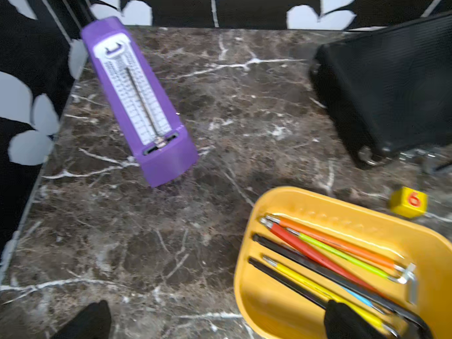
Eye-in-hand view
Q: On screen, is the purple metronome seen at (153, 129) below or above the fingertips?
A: above
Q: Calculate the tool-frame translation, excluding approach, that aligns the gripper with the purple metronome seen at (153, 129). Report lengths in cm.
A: left 9 centimetres, up 2 centimetres
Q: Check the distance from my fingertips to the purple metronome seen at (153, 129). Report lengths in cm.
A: approx. 24 centimetres
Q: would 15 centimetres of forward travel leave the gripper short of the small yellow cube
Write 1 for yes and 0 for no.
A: 1
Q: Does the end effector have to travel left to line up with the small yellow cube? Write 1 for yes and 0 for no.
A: 0
